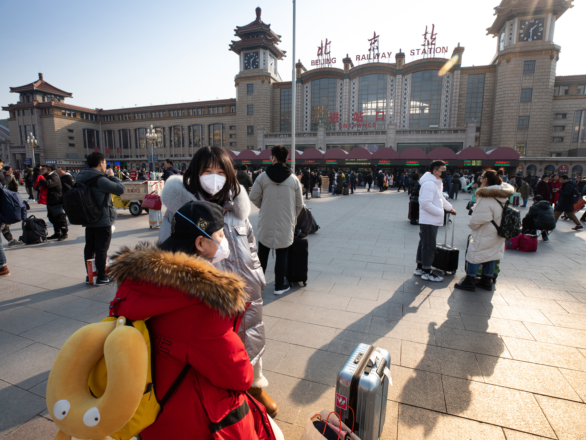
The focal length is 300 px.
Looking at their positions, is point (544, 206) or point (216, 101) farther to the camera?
point (216, 101)

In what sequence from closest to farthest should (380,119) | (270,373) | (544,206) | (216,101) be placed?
1. (270,373)
2. (544,206)
3. (380,119)
4. (216,101)

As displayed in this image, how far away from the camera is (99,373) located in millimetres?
1082

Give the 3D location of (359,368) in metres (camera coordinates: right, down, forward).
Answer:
(0.41, 0.92, 1.86)

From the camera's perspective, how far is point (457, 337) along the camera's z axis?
10.6ft

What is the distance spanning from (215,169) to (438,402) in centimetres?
245

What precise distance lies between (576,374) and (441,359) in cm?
114

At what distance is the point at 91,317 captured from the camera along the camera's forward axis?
3.69m

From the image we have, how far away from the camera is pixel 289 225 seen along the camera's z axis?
4.18m

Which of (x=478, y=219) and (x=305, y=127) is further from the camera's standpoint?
(x=305, y=127)

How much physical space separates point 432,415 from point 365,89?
43.9m

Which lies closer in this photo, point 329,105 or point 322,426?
point 322,426

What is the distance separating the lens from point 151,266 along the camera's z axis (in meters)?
1.12

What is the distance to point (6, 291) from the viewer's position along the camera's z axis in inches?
175

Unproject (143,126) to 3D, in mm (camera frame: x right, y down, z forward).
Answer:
(-28240, -17618, 57915)

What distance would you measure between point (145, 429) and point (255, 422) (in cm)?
49

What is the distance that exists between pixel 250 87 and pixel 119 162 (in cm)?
3333

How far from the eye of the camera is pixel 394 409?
2.28 metres

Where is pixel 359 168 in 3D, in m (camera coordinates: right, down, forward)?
(7.90, -6.11, 35.27)

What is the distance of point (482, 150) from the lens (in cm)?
2263

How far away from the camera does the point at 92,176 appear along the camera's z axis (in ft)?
14.7

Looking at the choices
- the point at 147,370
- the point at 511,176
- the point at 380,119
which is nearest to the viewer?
the point at 147,370

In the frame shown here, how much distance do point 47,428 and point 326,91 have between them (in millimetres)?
45590
